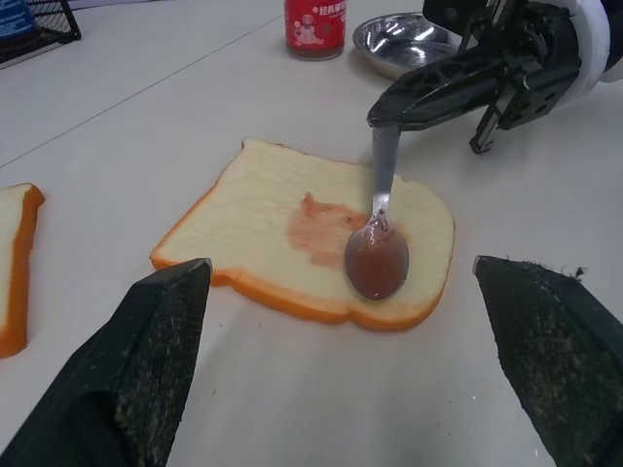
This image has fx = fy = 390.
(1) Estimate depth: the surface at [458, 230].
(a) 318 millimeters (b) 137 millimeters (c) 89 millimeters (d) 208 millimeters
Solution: (d) 208 millimeters
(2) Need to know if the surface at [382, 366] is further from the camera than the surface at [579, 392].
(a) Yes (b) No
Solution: (a) Yes
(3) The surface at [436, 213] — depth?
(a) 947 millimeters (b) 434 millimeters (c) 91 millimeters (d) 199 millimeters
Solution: (d) 199 millimeters
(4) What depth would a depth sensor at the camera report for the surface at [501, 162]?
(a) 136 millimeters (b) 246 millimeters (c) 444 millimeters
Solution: (b) 246 millimeters
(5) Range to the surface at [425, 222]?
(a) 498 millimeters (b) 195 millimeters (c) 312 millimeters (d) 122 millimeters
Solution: (b) 195 millimeters
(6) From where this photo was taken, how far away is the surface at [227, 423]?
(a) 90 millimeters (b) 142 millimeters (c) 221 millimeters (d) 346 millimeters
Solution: (b) 142 millimeters
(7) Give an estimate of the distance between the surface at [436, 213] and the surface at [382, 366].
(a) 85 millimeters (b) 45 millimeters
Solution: (a) 85 millimeters
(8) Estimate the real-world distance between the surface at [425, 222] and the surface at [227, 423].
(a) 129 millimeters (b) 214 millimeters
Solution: (a) 129 millimeters
